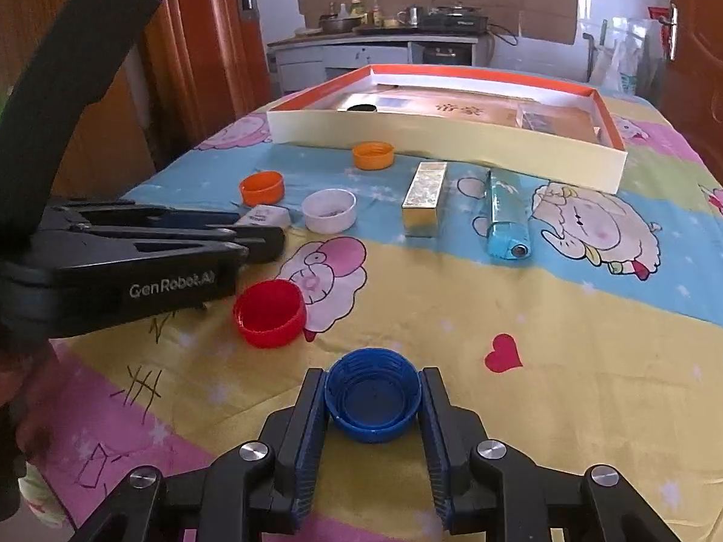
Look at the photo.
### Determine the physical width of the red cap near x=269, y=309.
about 30 mm

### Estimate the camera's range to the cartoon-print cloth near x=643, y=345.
about 129 mm

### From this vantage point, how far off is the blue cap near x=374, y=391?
about 116 mm

